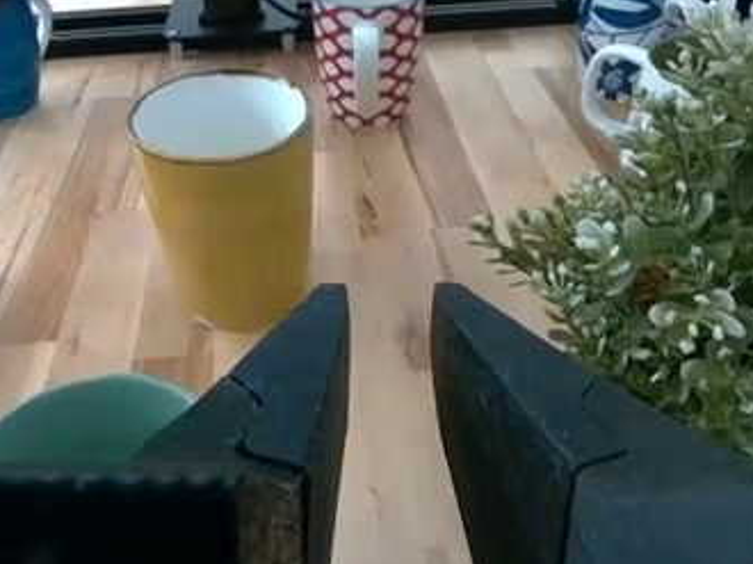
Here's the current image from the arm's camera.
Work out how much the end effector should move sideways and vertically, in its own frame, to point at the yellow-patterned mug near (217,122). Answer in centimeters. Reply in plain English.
To line the gripper up with the yellow-patterned mug near (217,122) in its own frame, it should move 7 cm left and 4 cm down.
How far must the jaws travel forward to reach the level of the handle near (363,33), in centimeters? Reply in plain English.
The approach-axis offset between the TCP and the handle near (363,33) is 42 cm.
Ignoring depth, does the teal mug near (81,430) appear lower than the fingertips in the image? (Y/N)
Y.
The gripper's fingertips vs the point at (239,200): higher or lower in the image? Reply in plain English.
The gripper's fingertips are lower in the image.
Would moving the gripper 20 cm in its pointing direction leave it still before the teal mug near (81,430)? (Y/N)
N.
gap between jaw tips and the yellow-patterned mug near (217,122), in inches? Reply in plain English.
The separation between the fingertips and the yellow-patterned mug near (217,122) measures 11 in.
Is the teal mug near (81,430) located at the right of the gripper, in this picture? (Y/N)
N.
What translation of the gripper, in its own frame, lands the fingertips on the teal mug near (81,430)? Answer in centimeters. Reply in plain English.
Using the gripper's own axes, the move from the fingertips to the teal mug near (81,430) is 10 cm left, 11 cm down and 12 cm forward.
